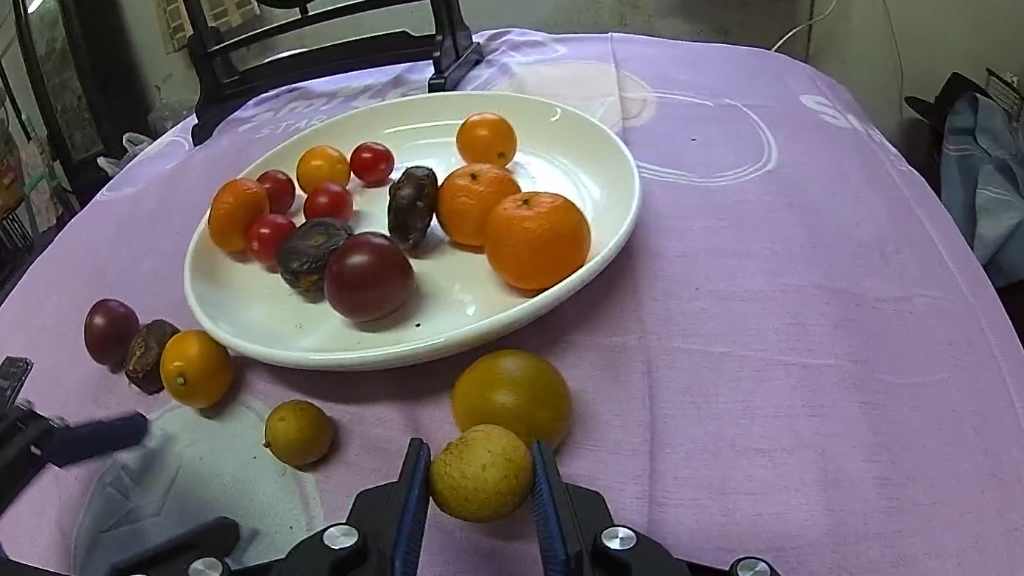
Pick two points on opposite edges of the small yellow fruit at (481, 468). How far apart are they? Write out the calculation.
Real size ~ 2.6 cm
Opposite edges: (479, 523), (484, 424)
Size in the image = sqrt((484 - 479)**2 + (523 - 424)**2) = 99 px
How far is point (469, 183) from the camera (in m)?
0.207
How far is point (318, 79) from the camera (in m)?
0.455
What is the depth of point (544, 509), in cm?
9.3
